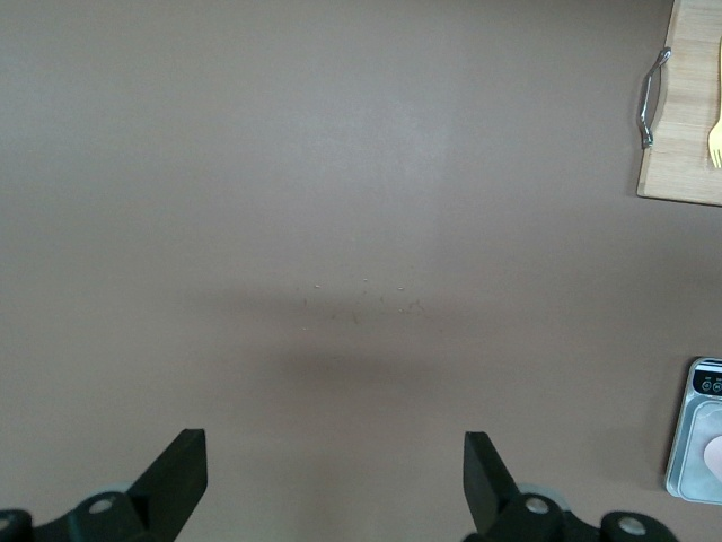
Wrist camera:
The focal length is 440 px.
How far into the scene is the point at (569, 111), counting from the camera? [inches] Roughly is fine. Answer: Maybe 22 inches.
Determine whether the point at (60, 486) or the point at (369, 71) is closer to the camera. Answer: Going with the point at (369, 71).
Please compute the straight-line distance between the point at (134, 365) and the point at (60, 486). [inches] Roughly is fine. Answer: 9 inches or so.
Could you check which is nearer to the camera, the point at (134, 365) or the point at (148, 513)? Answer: The point at (148, 513) is in front.
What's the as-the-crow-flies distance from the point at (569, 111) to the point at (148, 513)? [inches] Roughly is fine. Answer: Roughly 24 inches.
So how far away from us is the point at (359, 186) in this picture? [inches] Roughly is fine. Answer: Depth: 22 inches.
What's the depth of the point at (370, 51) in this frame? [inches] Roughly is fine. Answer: The depth is 21 inches.
